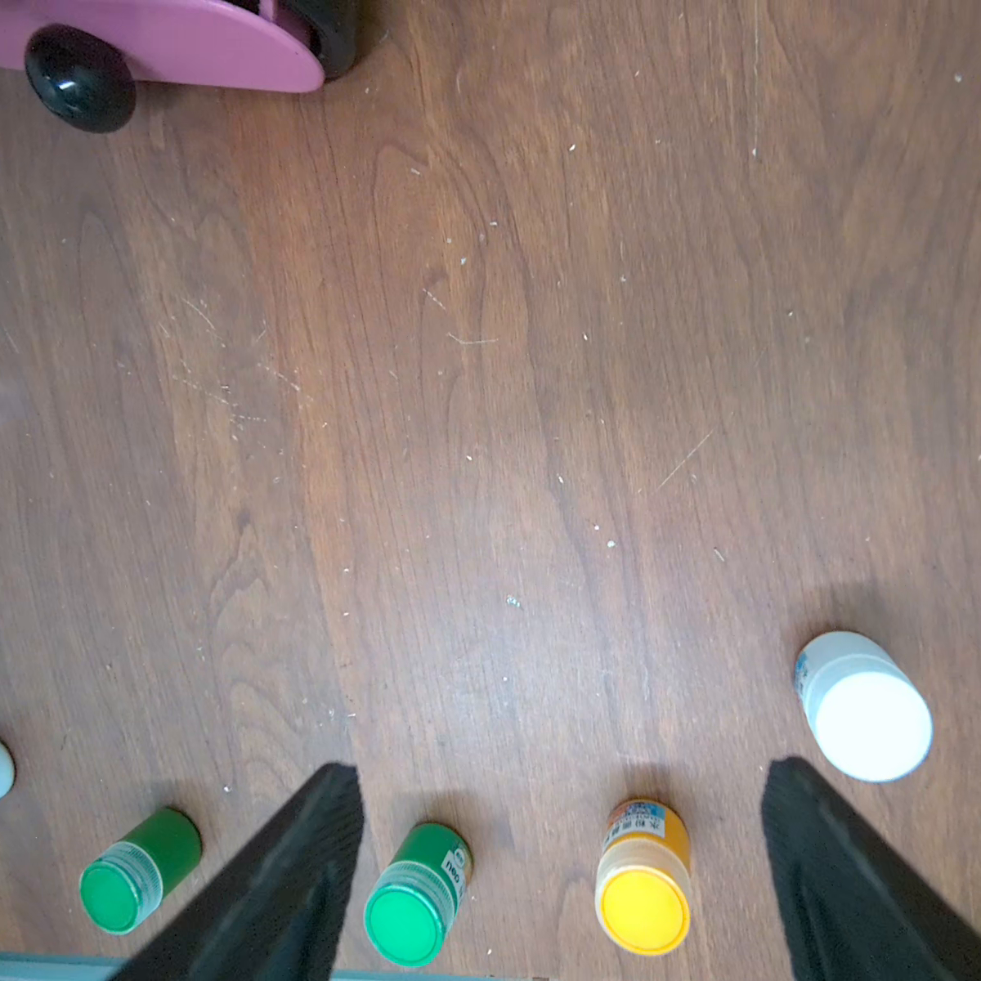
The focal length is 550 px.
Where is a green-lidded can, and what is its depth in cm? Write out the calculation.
Position in the image: (127, 884)
Opposite edges: (117, 842), (164, 897)
Size in the image = sqrt((164 - 117)^2 + (897 - 842)^2) = 72 px
Physical size: about 3.1 cm
Distance from the camera = focal length * physical size / size in the image = 550 * 3.1 / 72 = 23.7 cm
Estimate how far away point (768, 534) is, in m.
0.198
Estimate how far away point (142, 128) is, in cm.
23.3
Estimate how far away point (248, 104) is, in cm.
22.2
